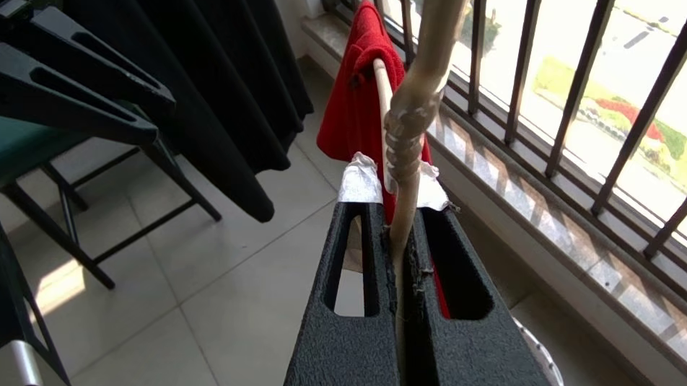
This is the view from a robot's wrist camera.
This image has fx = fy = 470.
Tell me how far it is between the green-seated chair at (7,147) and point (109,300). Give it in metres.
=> 0.69 metres
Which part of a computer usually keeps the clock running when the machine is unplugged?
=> The small CMOS battery
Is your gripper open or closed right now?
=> It looks closed, with its fingers nearly together around a beige object.
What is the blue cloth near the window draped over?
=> The cloth near the window is red, not blue, and I can't tell for sure what is under it.
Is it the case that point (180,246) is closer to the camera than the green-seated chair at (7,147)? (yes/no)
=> no
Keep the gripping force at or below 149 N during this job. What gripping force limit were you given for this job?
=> 149 N
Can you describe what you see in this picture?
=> I see a black gripper and a beige, rod-like object above a tiled floor, with a dark curtain and a seat on the left, and a draped cloth near a barred window.
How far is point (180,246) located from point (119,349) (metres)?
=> 0.38 metres
